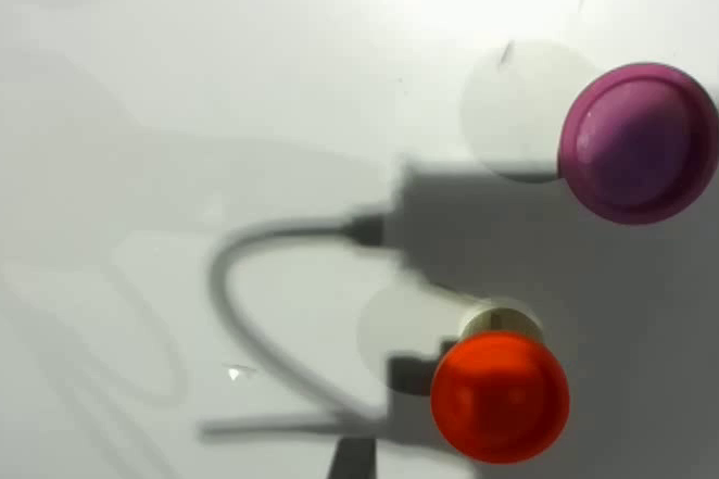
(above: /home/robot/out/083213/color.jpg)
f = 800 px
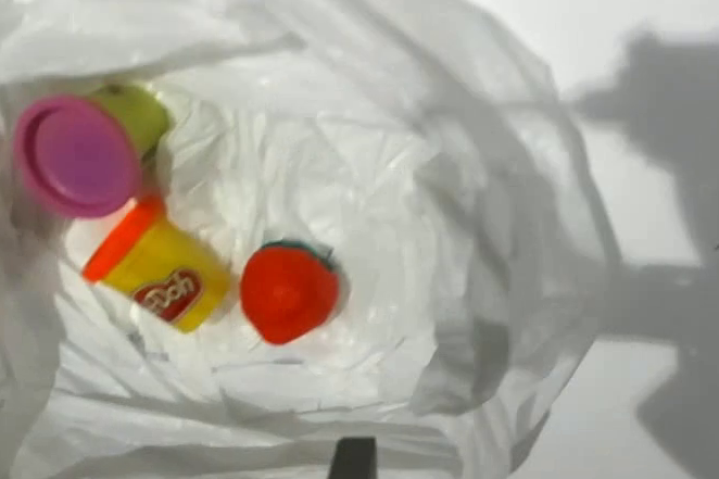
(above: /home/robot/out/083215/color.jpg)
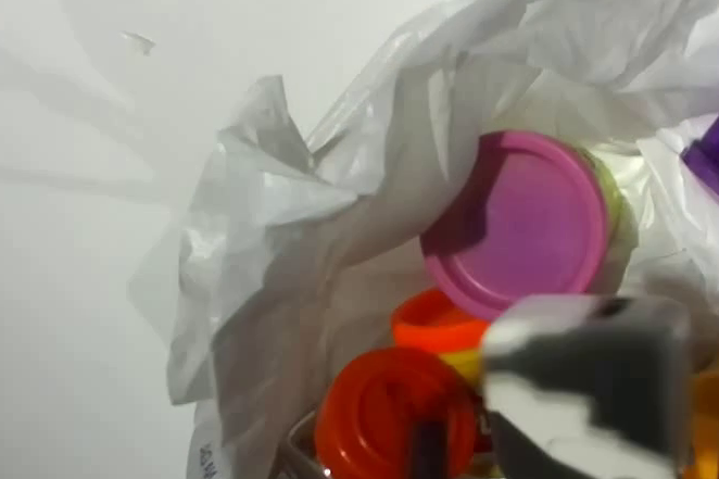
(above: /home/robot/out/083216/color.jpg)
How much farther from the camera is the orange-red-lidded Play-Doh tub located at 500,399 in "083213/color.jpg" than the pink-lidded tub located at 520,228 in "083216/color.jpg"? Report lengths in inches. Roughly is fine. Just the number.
4
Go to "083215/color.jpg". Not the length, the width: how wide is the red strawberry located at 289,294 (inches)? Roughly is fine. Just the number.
2
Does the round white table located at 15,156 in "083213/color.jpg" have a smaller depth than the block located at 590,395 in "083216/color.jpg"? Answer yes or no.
no
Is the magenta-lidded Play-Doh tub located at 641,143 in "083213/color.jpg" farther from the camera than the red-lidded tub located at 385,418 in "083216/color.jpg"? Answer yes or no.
yes
